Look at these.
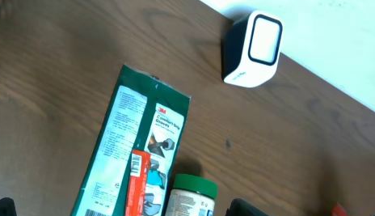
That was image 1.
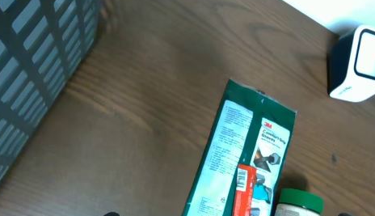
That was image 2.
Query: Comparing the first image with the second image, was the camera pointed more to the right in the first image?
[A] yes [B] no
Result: [A] yes
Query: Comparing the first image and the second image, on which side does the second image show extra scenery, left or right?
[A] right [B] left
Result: [B] left
